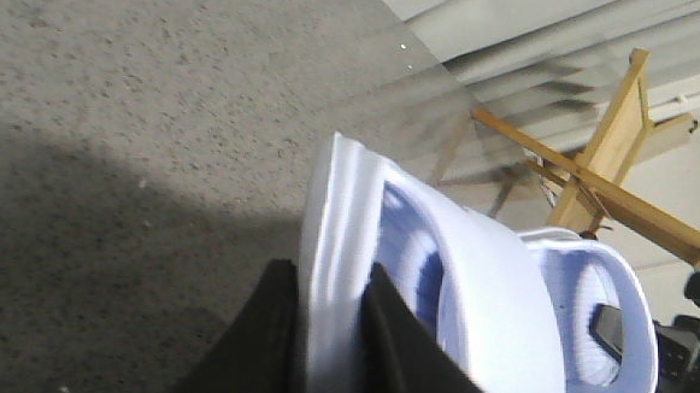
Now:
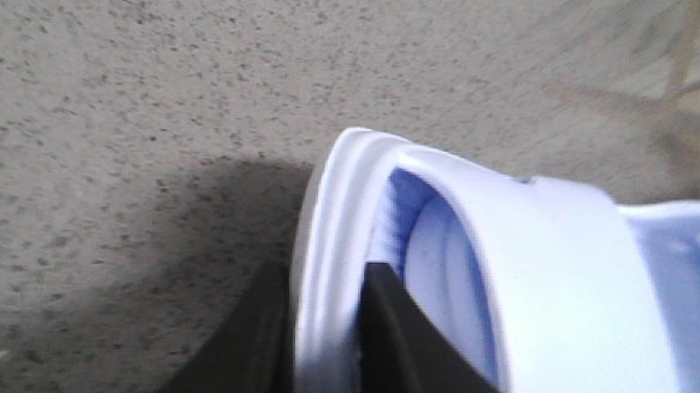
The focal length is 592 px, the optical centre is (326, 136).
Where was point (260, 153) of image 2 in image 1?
[103, 160]
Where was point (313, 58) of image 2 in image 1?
[166, 91]
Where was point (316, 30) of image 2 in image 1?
[175, 68]
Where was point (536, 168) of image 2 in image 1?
hidden
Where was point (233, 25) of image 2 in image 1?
[108, 47]
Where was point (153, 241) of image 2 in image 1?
[1, 213]
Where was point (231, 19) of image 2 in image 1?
[108, 41]
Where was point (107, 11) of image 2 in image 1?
[7, 9]
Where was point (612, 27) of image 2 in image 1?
[399, 122]
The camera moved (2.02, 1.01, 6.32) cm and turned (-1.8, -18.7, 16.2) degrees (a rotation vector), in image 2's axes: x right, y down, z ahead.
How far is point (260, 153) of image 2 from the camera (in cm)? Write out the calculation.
Same point in image 1: (103, 160)
Lens distortion: small
With the camera's turn undone = (103, 160) rotated by (1.8, 18.7, -16.2) degrees = (316, 172)
Shift in x = 316 - 260 = 56 px
Pixels from centre = 316 - 326 = -10 px
Depth = (focal length * move right - pixels from centre * move ahead) / shift = (592 * 2.02 - (-10) * 6.32) / 56 = (1195.84 - (-63.2)) / 56 = 1259.04 / 56 = 22.5 cm
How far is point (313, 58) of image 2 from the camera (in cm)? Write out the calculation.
Same point in image 1: (166, 91)
Lens distortion: small
With the camera's turn undone = (166, 91) rotated by (1.8, 18.7, -16.2) degrees = (352, 92)
Shift in x = 352 - 313 = 39 px
Pixels from centre = 352 - 326 = 26 px
Depth = (focal length * move right - pixels from centre * move ahead) / shift = (592 * 2.02 - 26 * 6.32) / 39 = (1195.84 - 164.32) / 39 = 1031.52 / 39 = 26.4 cm
